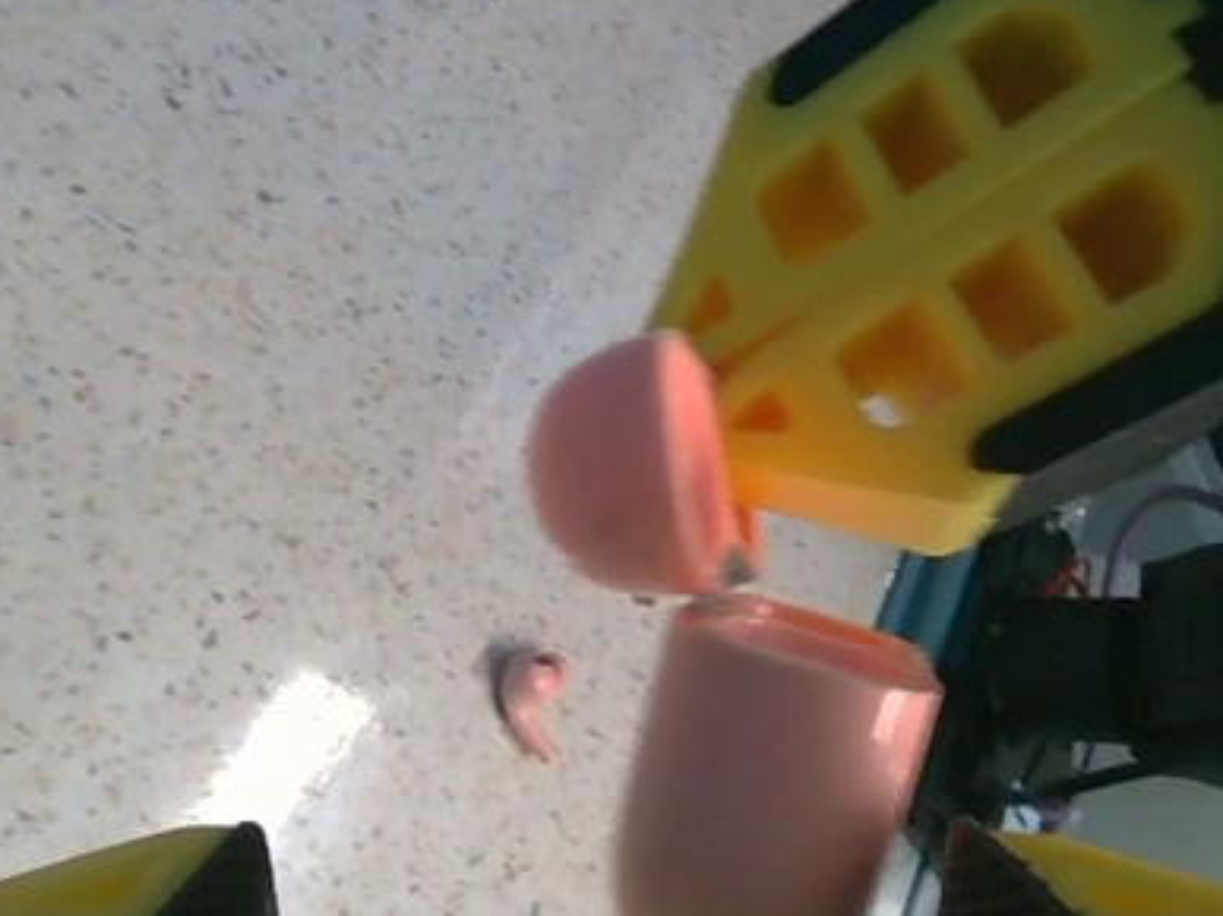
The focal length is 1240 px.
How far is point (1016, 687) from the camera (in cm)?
52.2
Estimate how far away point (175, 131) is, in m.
0.294
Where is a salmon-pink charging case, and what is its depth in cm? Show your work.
Location: (791, 718)
Endpoints: (633, 772), (887, 850)
Size in the image = √((887 - 633)² + (850 - 772)²) = 266 px
Physical size ≈ 2.1 cm
Distance = focal length · physical size / size in the image = 1240 · 2.1 / 266 = 9.8 cm
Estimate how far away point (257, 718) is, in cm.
29.4
